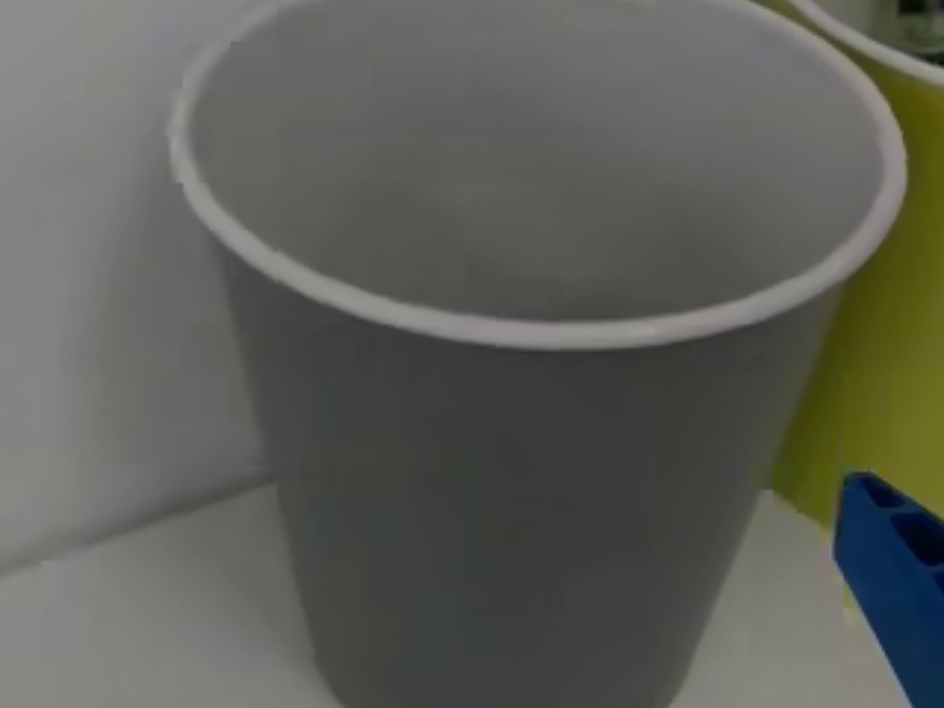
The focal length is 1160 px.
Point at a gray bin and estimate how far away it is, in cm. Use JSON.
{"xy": [520, 331], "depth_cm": 26.1}
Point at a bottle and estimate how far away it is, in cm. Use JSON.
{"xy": [936, 10], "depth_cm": 50.5}
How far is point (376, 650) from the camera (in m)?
0.369
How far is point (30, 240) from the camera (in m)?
0.398
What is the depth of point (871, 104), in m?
0.334
